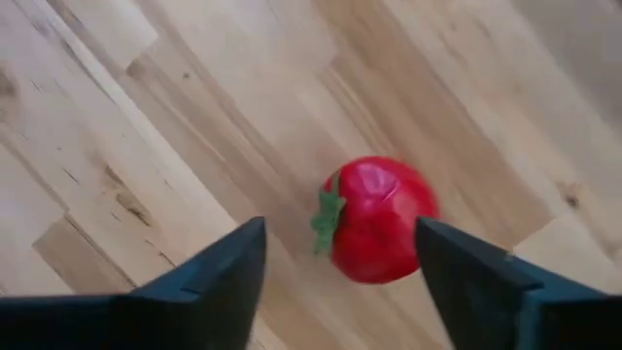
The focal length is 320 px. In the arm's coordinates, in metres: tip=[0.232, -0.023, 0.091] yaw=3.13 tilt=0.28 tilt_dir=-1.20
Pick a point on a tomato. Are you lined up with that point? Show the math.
Tomato: pixel (378, 221)
Going straight down, the gripper lands at: (348, 207)
Offset right in the picture ≈ 0.014 m
Offset up in the picture ≈ -0.006 m
Picture right, in the arm's axes = (cos(yaw), sin(yaw)) = (cos(3.13), sin(3.13)) = (-1.000, 0.012)
Picture up, in the arm's axes = (-sin(yaw), cos(yaw)) = (-0.012, -1.000)
Move = offset right · picture right + offset up · picture up = 0.014 · (-1.000, 0.012) + (-0.006) · (-0.012, -1.000) = (-0.014, 0.006) m
Target = tip + move = (0.232, -0.023) + (-0.014, 0.006) = (0.218, -0.017) m
Distance to move = √((-0.014)² + 0.006²) = 0.015 m
Lined up (within 0.02 m)? 0.015 < 0.02, so yes
